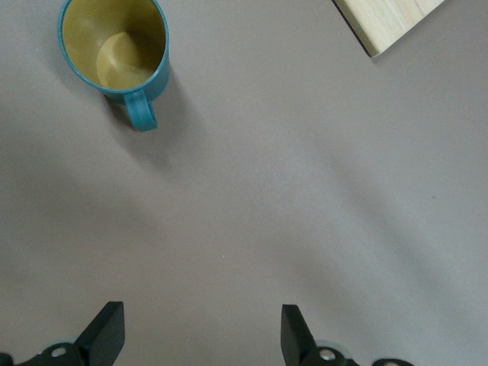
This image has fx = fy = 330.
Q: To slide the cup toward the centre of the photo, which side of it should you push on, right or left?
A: left
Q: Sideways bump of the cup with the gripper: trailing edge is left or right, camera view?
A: right
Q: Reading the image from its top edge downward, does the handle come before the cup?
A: no
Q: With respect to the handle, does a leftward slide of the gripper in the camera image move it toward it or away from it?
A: toward it
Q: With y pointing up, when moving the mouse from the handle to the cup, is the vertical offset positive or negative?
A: positive
